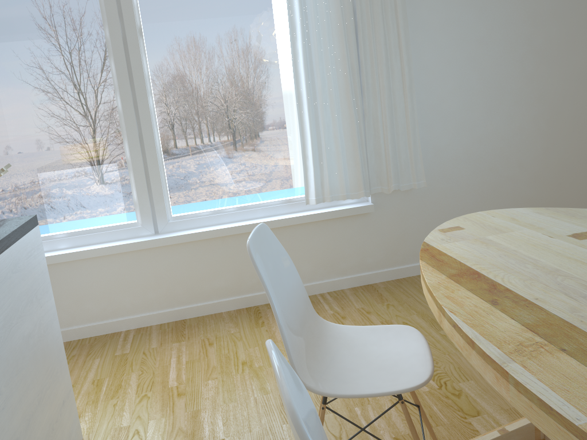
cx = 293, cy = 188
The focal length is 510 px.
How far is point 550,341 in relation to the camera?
41.1 inches

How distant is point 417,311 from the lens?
9.45ft

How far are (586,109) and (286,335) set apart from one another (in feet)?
10.1

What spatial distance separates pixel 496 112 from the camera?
3375mm

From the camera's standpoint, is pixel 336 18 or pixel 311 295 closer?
pixel 336 18

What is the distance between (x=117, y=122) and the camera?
2985 mm

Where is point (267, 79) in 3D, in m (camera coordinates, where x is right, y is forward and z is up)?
(-0.16, 3.13, 0.67)

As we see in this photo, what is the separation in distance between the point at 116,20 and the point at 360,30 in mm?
1410

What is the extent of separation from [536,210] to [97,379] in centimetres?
220

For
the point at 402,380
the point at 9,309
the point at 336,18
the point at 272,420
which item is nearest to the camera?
the point at 402,380

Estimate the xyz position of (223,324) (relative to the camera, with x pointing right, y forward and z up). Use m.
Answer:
(-0.41, 3.01, -0.81)

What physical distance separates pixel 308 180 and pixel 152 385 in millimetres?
1433

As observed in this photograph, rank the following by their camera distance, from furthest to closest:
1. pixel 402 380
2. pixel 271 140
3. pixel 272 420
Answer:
pixel 271 140, pixel 272 420, pixel 402 380

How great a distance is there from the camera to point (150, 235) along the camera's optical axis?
122 inches

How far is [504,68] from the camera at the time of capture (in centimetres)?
334

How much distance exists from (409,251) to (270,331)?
3.70ft

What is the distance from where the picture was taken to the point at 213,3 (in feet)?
9.82

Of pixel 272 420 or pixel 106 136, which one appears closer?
pixel 272 420

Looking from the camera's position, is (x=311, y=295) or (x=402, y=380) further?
(x=311, y=295)

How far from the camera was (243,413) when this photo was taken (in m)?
2.13

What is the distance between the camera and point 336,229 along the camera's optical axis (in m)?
3.27

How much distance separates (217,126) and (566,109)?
2.37m

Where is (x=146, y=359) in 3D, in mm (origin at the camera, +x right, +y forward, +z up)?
(-779, 2688, -909)
